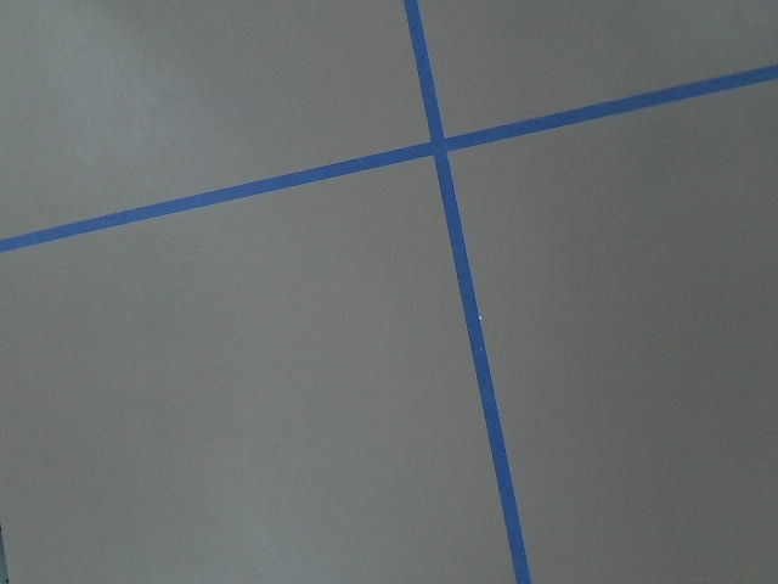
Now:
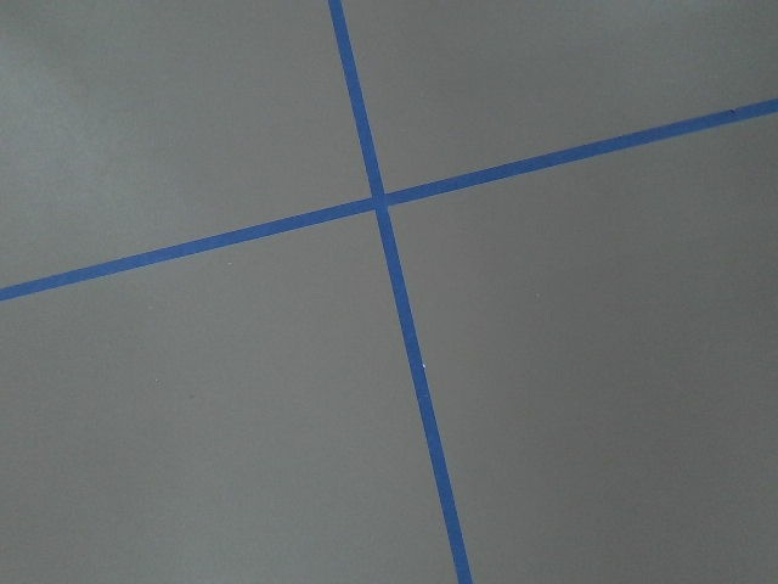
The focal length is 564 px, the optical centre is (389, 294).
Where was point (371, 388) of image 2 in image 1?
[424, 339]
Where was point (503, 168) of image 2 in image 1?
[572, 113]
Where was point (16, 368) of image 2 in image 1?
[69, 307]
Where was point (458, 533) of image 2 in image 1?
[510, 490]
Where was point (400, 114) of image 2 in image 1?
[464, 55]
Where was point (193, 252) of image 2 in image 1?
[247, 195]
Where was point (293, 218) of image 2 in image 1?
[349, 162]
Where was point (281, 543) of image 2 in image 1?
[328, 491]
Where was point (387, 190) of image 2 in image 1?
[447, 134]
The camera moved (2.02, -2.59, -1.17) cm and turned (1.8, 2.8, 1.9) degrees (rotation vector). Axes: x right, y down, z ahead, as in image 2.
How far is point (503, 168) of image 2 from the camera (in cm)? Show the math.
Same point in image 1: (572, 113)
Lens distortion: small
With the camera's turn undone = (572, 113) rotated by (-1.8, -2.8, -1.9) degrees = (535, 129)
Shift in y = 129 − 168 = -39 px
Pixels from centre = 129 − 294 = -165 px
Depth = (focal length × move down − pixels from centre × move ahead) / shift = (564 × (-2.59) − (-165) × (-1.17)) / (-39) = (-1460.76 − 193.05) / (-39) = -1653.81 / (-39) = 42.4 cm
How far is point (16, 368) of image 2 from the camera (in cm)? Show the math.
Same point in image 1: (69, 307)
Lens distortion: small
With the camera's turn undone = (69, 307) rotated by (-1.8, -2.8, -1.9) degrees = (32, 337)
Shift in y = 337 − 368 = -31 px
Pixels from centre = 337 − 294 = 43 px
Depth = (focal length × move down − pixels from centre × move ahead) / shift = (564 × (-2.59) − 43 × (-1.17)) / (-31) = (-1460.76 − (-50.31)) / (-31) = -1410.45 / (-31) = 45.5 cm
